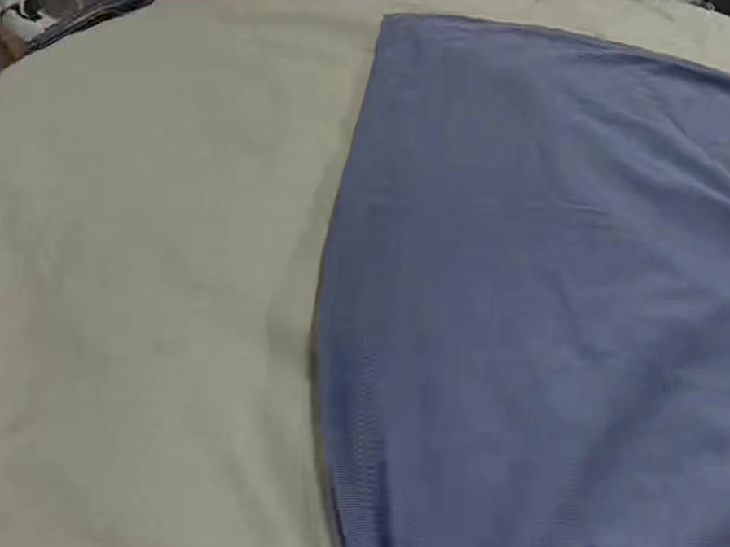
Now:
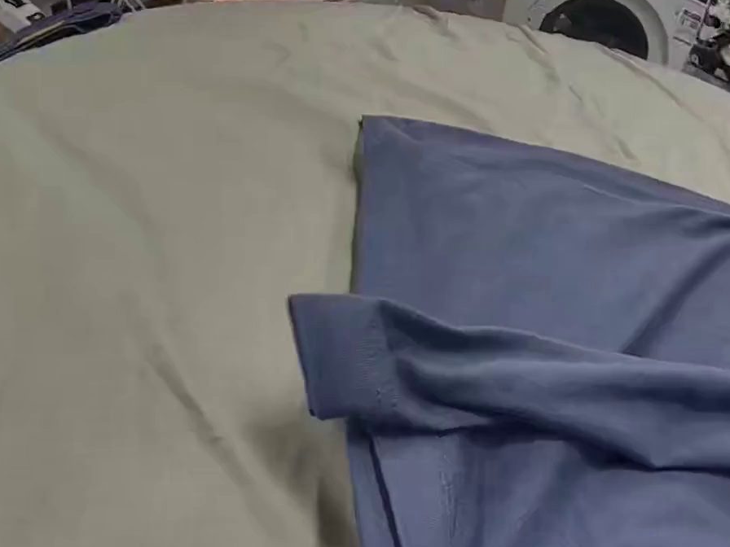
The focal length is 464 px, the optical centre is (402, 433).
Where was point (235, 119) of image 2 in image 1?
[279, 34]
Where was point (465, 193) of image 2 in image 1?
[461, 53]
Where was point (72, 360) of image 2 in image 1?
[174, 149]
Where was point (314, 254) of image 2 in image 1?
[350, 84]
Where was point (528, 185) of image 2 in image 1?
[511, 48]
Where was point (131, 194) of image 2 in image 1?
[207, 76]
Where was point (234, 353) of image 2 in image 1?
[297, 127]
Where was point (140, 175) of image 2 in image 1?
[211, 67]
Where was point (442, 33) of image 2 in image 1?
out of view
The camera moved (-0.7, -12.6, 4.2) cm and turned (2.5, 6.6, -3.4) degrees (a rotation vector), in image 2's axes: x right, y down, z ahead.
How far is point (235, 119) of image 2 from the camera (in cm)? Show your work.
Match in image 1: (279, 34)
Lens distortion: too large to triangulate
Depth by eye ≈ 25.1 cm
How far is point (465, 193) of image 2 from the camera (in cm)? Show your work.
Match in image 1: (461, 53)
Lens distortion: too large to triangulate
Depth by eye ≈ 23.1 cm
